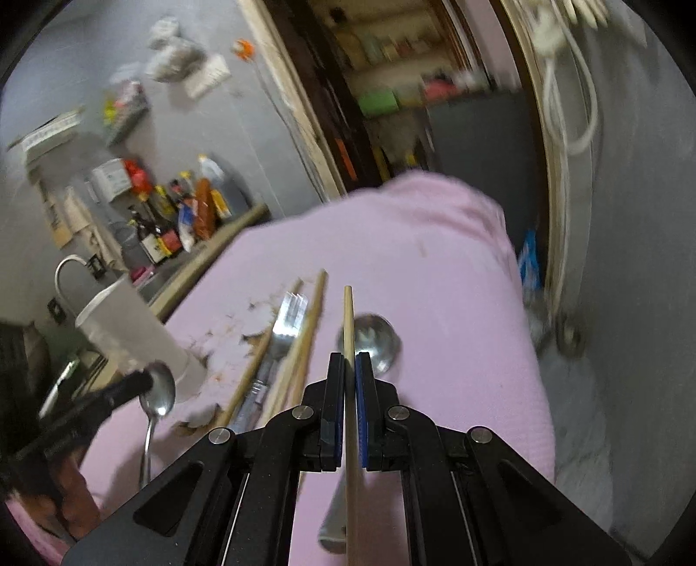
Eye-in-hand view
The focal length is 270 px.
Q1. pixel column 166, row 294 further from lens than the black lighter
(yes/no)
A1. The camera can't see the black lighter from here.

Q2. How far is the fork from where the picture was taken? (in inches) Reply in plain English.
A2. The range from the camera to the fork is 10.4 inches.

